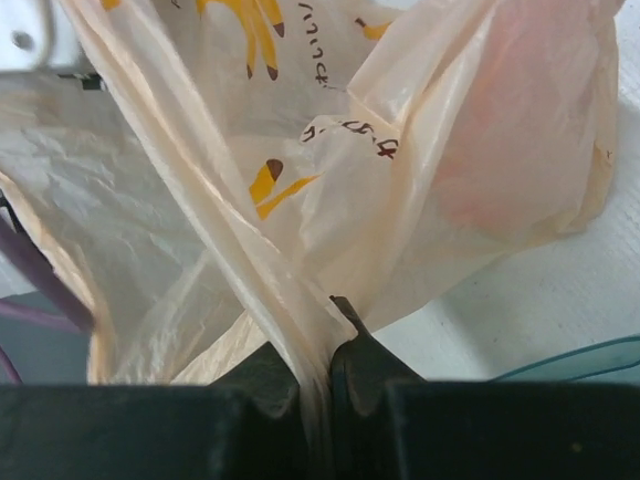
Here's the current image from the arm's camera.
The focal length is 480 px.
Query: what's the real distance the point at x=564, y=295 to the point at x=408, y=344
(Unit: centimeters)
Result: Roughly 10.8 cm
Query: what's the real distance the point at x=619, y=324 to the point at x=13, y=51
(Unit: centimeters)
Result: Roughly 31.2 cm
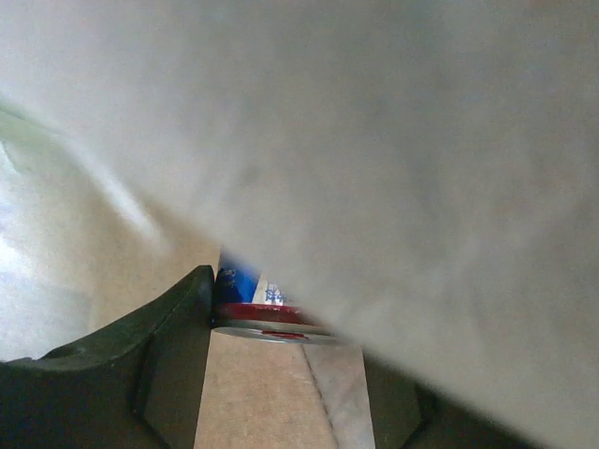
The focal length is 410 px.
Query: what's the real distance the point at x=202, y=299 to the point at x=80, y=96
(Unit: centimeters)
Result: Roughly 9.7 cm
Query: what's the real distance the point at x=51, y=336 to the point at x=175, y=362
(Unit: centimeters)
Result: Roughly 13.6 cm
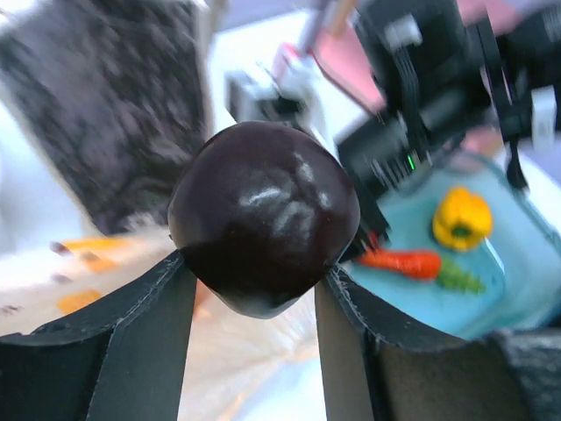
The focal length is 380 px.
Query: what's the real distance the point at x=73, y=37 to the point at x=32, y=237
(Unit: centimeters)
Result: Roughly 27.8 cm
Query: what's the real distance the point at x=10, y=74 to the point at x=9, y=219
(Unit: centimeters)
Result: Roughly 28.6 cm
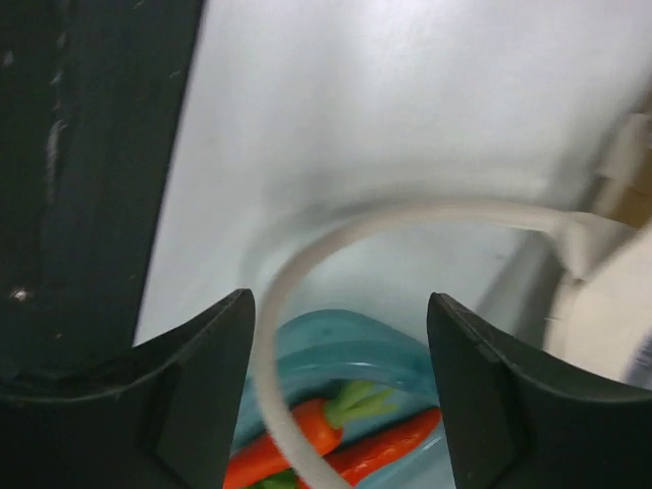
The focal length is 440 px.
Query: what's the real distance the point at x=41, y=19 to the point at x=487, y=189
(Unit: centimeters)
Result: Roughly 26.1 cm
Query: what's the real distance the point at x=8, y=287 to the point at x=515, y=378
(Unit: centimeters)
Result: Roughly 34.2 cm
